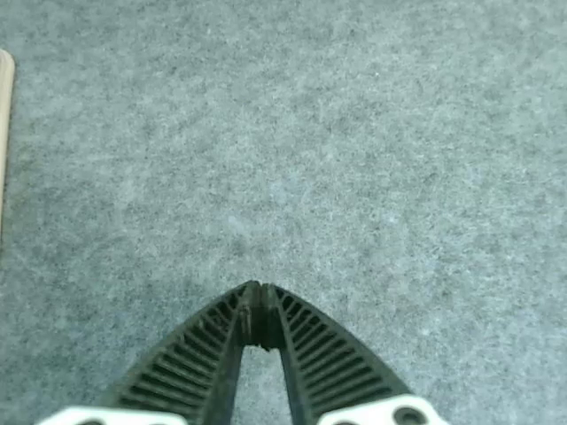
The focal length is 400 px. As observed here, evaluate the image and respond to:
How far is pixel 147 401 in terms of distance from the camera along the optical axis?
0.259 feet

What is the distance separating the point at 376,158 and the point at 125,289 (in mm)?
130

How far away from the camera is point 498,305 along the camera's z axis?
0.544ft

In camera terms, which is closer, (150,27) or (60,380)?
(60,380)

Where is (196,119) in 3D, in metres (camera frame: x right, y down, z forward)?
(-0.048, -0.048, 0.205)

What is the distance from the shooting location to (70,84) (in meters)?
0.219

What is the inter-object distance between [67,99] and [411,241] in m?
0.192

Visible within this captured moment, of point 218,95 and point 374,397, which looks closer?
point 374,397

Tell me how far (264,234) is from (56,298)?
0.309 ft

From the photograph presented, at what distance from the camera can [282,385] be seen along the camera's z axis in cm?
15.9

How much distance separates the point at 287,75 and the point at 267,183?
0.066 meters

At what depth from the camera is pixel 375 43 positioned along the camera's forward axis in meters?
0.222

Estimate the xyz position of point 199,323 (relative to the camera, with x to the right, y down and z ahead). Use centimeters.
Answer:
(-2.4, 2.9, 10.5)

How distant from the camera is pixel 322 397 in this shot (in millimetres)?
82

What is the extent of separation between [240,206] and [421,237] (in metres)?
0.084

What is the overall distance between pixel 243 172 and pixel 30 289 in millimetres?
107

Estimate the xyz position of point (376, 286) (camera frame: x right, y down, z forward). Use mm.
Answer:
(37, 32, 171)

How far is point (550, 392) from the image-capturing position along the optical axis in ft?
0.499

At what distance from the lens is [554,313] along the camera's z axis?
163 mm

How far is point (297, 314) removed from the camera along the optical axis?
0.364ft

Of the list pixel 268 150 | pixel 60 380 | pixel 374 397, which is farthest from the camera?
pixel 268 150

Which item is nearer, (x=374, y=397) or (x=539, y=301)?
(x=374, y=397)

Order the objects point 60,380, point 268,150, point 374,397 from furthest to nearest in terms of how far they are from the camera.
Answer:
point 268,150 > point 60,380 > point 374,397
